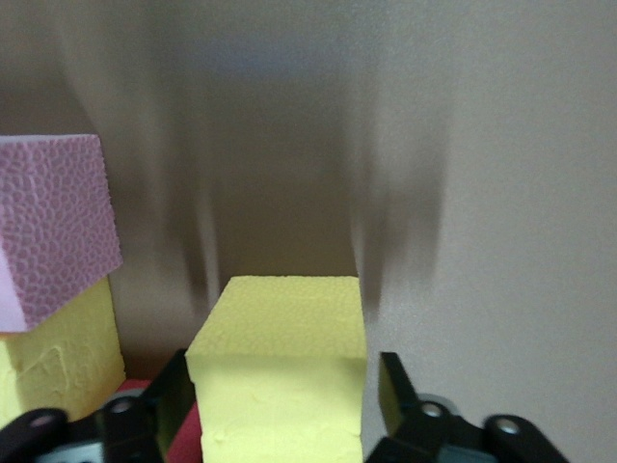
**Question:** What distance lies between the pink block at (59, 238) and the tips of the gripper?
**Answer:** Around 0.106 meters

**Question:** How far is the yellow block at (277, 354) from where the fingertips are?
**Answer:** Around 0.060 meters

